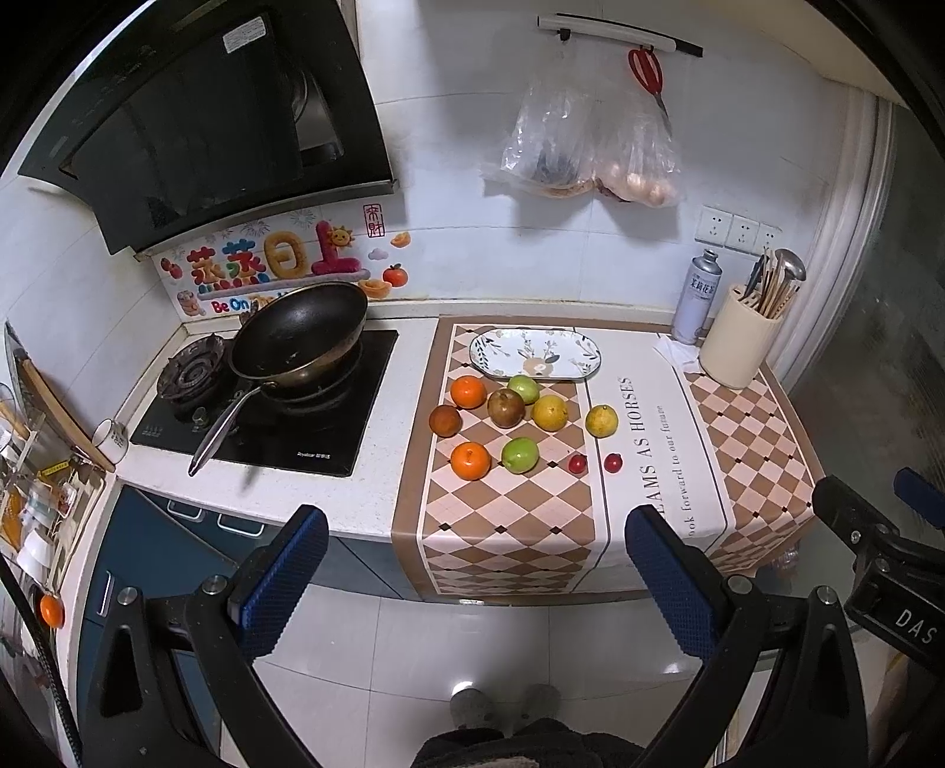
Q1. With y measured upward from the image's bottom edge, is the y of the green fruit located at (520, 454) less than the y of the spray can located at (703, 276)?
(A) yes (B) no
A1. A

Q2. If a tool sweeps the spray can located at (703, 276) rightward in the camera image, does the spray can located at (703, 276) get closer to the green fruit located at (520, 454)?
(A) no (B) yes
A2. A

Q3. Pushing the spray can located at (703, 276) from its right side in the image, would it travel toward the edge or the middle of the photo?
(A) the edge (B) the middle
A3. B

Q4. A scan reads the image's pixels row by row starting from the bottom. Which does it reach first, the spray can located at (703, 276) or the green fruit located at (520, 454)?
(A) the green fruit (B) the spray can
A4. A

